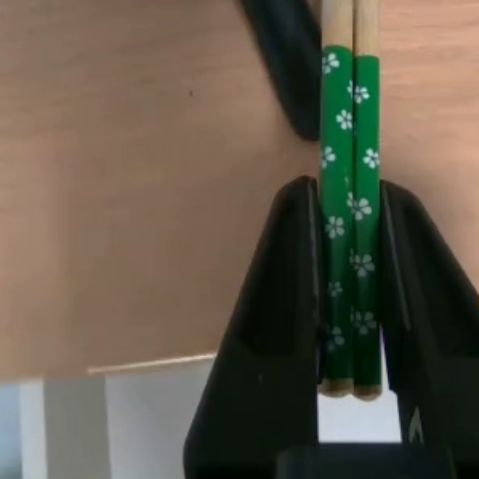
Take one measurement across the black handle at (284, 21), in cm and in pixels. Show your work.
Actual size ≈ 1.9 cm
Edge pixels: (253, 35), (311, 10)
Size in pixels = sqrt((311 - 253)^2 + (35 - 10)^2) = 63 px
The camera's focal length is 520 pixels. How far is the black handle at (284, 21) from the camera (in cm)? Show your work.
Distance = focal length * actual size / size in pixels = 520 * 1.9 / 63 = 15.7 cm
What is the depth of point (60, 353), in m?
0.159
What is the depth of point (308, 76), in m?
0.157
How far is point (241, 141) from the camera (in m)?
0.173
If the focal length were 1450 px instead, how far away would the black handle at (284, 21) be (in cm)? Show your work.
Distance = focal length * actual size / size in pixels = 1450 * 1.9 / 63 = 43.7 cm
